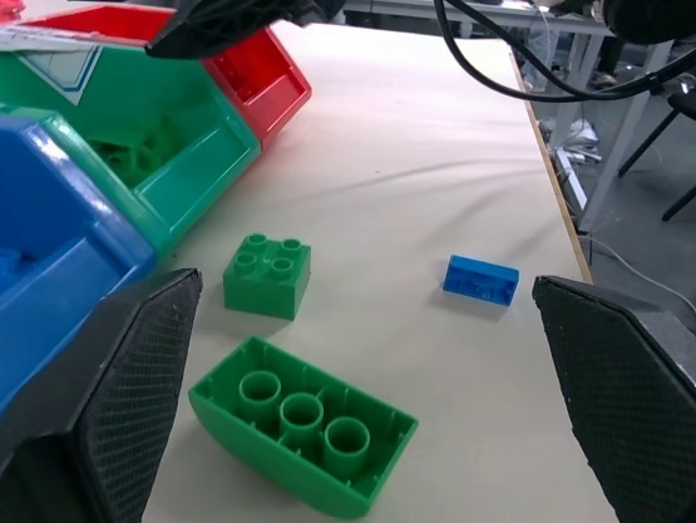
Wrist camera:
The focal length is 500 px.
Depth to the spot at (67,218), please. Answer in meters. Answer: 0.183
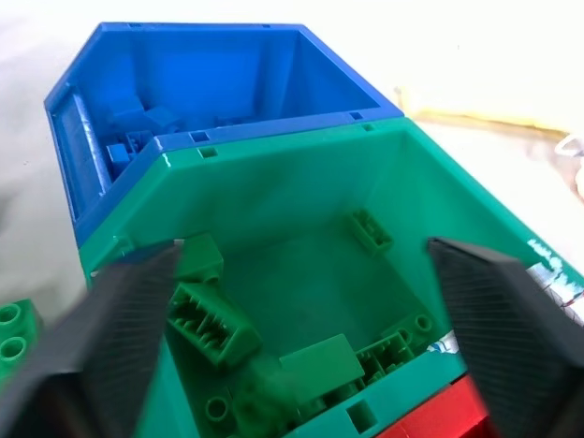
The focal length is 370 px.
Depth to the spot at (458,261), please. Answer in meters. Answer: 0.086
